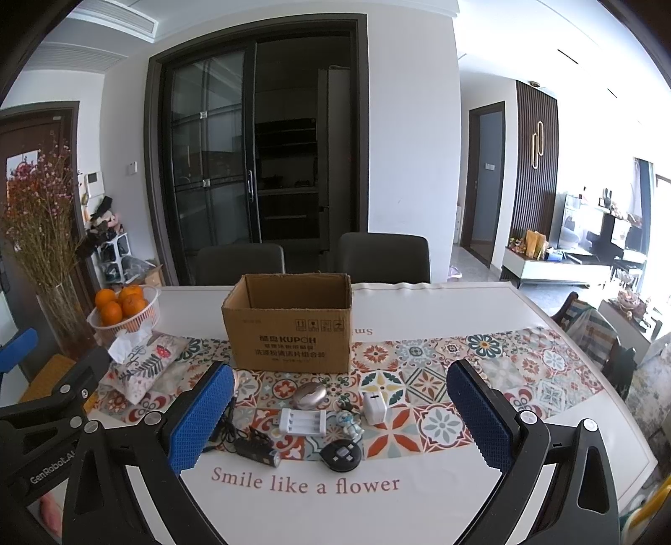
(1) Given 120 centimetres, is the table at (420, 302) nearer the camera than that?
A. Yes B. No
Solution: A. Yes
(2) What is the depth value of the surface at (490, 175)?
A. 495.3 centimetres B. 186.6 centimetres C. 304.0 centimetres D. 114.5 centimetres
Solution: C. 304.0 centimetres
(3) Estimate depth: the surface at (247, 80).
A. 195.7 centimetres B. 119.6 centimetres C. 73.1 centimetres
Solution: B. 119.6 centimetres
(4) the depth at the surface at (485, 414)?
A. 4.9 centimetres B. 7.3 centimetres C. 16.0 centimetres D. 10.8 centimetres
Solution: B. 7.3 centimetres
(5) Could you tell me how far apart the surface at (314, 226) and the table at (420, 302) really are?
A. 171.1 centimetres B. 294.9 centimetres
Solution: B. 294.9 centimetres
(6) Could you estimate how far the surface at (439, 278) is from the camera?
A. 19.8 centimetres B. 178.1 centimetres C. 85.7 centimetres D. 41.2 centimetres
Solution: B. 178.1 centimetres
